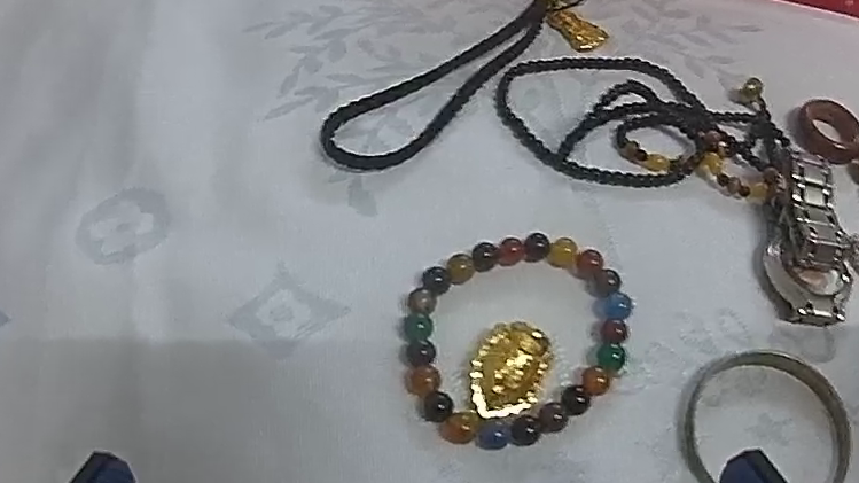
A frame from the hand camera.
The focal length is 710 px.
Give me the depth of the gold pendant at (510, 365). Roughly 7.1 inches.
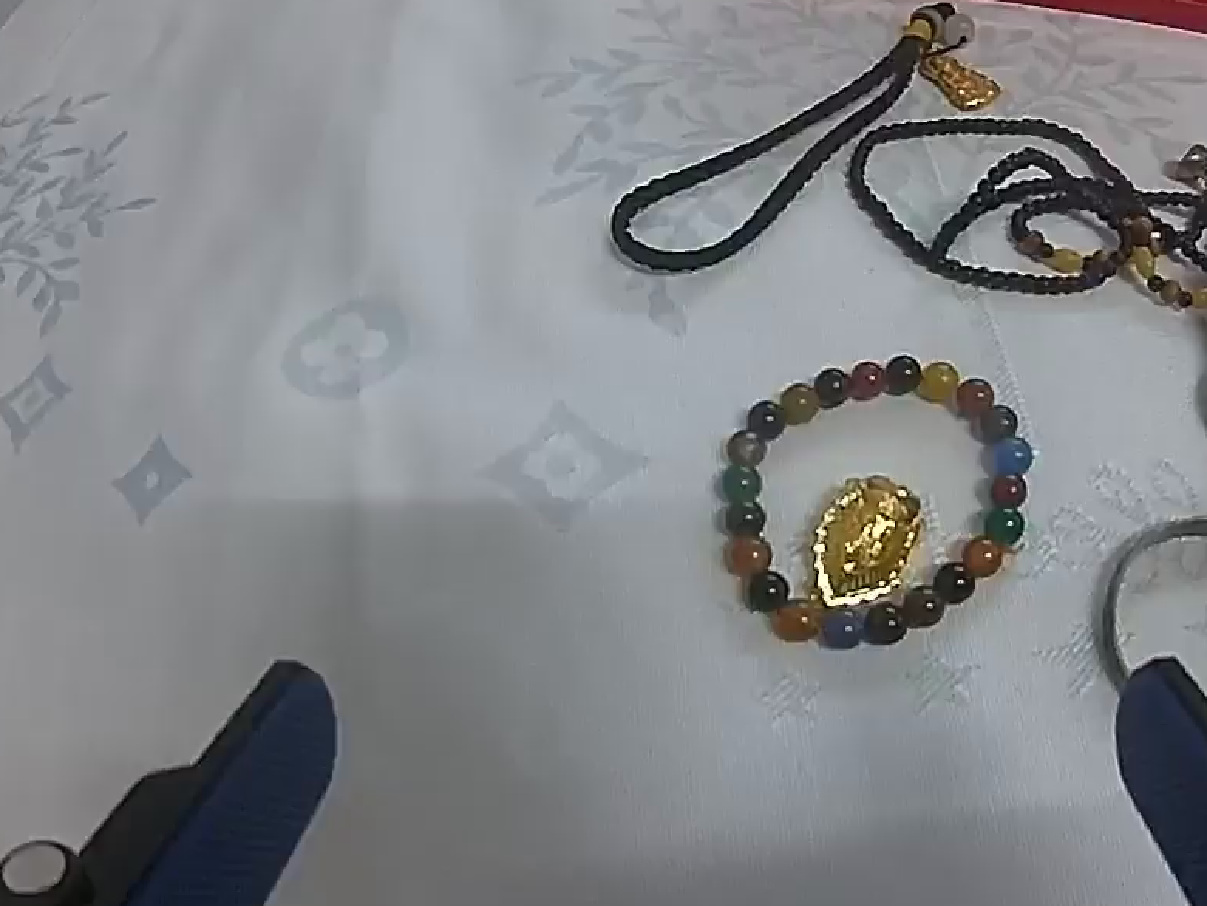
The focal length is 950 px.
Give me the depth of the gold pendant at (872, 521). Roughly 7.0 inches.
